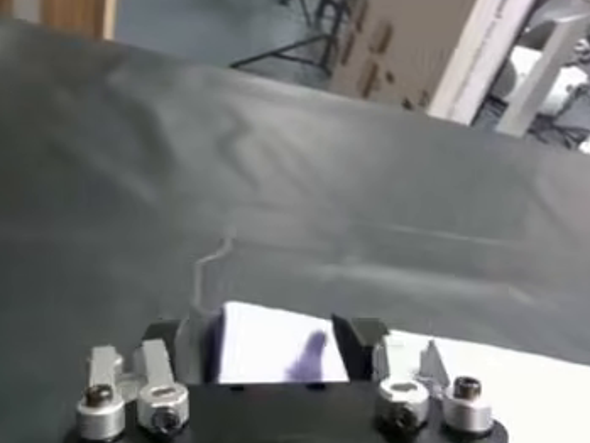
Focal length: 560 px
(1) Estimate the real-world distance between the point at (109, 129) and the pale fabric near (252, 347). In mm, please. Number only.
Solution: 175
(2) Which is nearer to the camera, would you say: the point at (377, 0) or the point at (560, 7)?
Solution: point at (560, 7)
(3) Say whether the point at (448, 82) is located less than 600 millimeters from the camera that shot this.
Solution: No.
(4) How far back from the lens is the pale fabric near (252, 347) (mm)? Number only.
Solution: 209
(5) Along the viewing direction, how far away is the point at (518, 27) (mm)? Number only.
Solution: 1146
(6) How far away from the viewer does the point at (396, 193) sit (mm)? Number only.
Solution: 356
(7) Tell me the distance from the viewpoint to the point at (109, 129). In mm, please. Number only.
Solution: 317
